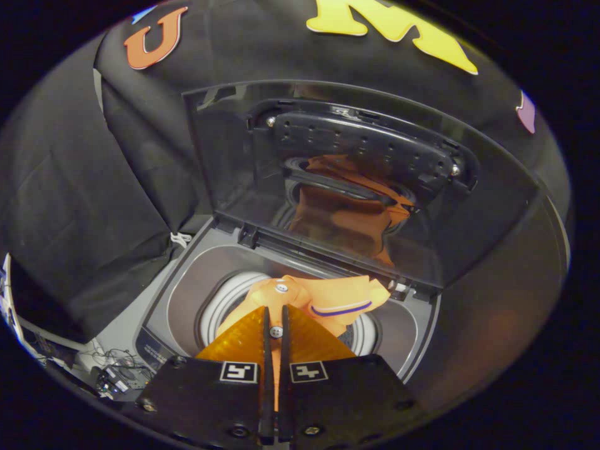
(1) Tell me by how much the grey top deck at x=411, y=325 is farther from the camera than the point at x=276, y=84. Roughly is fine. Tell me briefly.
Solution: by 9 centimetres
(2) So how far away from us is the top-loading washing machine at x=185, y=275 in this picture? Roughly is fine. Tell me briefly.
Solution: The top-loading washing machine at x=185, y=275 sits about 24 centimetres away.
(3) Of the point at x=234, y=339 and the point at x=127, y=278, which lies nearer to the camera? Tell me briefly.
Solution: The point at x=234, y=339 sits closer.
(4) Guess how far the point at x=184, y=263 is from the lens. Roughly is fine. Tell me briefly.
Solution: About 24 centimetres from the camera.
